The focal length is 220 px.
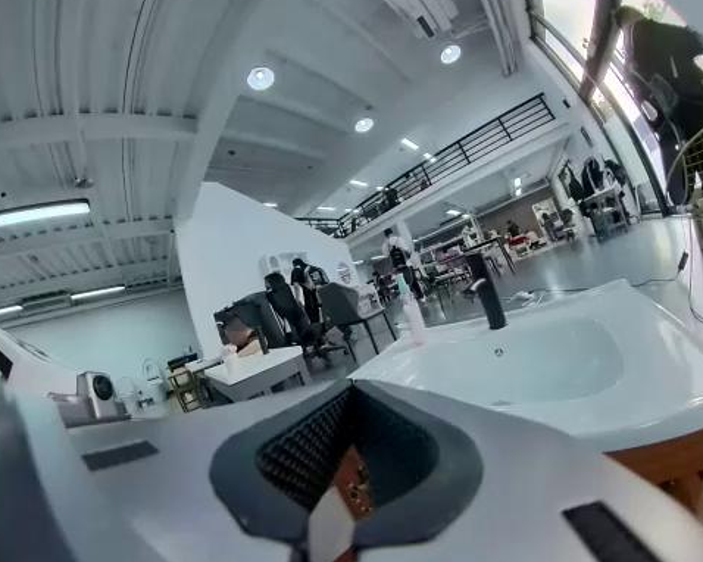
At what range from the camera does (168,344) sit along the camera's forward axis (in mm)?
4304

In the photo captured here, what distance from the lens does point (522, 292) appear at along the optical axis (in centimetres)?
201.4

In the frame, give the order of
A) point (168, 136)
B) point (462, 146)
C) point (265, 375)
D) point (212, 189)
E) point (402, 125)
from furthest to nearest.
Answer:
point (402, 125) > point (462, 146) > point (212, 189) > point (168, 136) > point (265, 375)

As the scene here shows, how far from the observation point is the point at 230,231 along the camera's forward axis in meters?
3.702

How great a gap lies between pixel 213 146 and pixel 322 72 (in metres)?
4.655

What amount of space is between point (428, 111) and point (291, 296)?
259.43 inches

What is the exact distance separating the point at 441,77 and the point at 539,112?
9.049 feet

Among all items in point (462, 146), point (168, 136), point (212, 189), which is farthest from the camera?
point (462, 146)

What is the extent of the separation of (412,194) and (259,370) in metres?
6.457

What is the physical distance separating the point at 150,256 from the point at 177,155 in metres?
2.860

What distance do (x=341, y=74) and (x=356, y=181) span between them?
171.61 inches

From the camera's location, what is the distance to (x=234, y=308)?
8.512 ft

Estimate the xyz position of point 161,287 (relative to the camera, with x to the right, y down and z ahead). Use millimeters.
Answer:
(-4623, 201, 4475)

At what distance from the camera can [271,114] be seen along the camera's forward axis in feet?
16.625

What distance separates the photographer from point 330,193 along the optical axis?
8.512 m

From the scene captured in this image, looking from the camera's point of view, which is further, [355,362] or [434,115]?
[434,115]

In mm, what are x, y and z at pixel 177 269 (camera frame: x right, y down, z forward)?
(-3852, -212, 4212)

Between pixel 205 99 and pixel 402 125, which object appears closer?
pixel 205 99

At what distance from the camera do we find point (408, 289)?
0.576 meters

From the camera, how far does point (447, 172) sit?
5781 mm

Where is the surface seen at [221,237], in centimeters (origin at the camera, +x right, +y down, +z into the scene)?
(-225.6, -73.4, 350.5)

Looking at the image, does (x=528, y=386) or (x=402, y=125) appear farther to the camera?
(x=402, y=125)

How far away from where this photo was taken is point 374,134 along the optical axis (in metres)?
6.568
